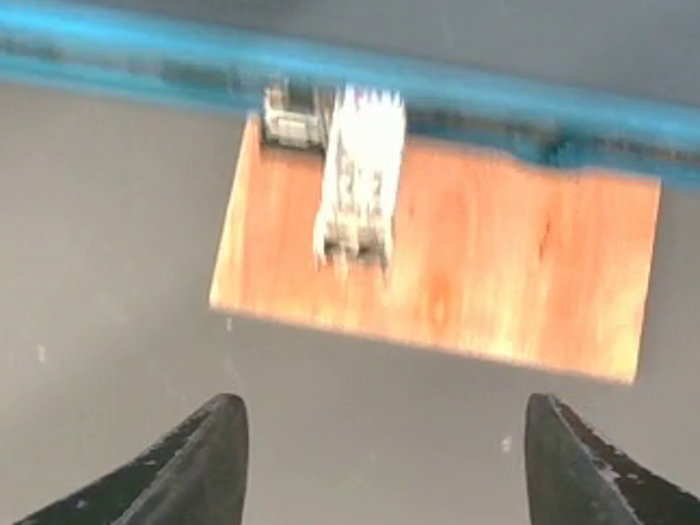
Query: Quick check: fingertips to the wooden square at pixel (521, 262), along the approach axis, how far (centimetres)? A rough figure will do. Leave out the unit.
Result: 22
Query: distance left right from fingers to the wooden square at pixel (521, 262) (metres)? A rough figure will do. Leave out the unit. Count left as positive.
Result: -0.06
